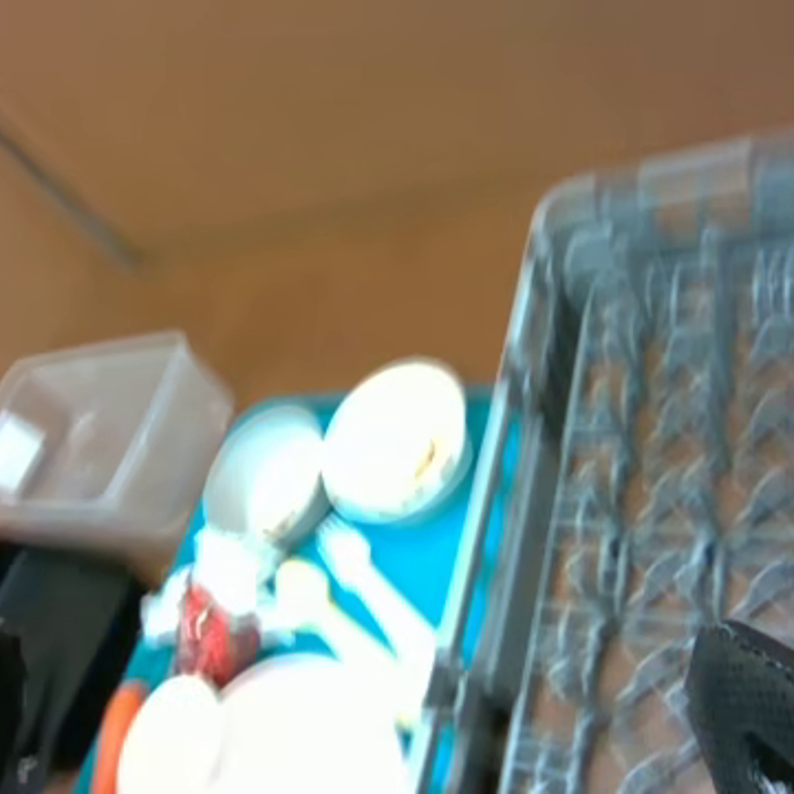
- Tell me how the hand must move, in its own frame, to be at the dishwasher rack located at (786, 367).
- right: 26.0 centimetres, down: 9.3 centimetres and forward: 33.0 centimetres
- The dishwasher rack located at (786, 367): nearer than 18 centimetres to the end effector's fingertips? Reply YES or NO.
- NO
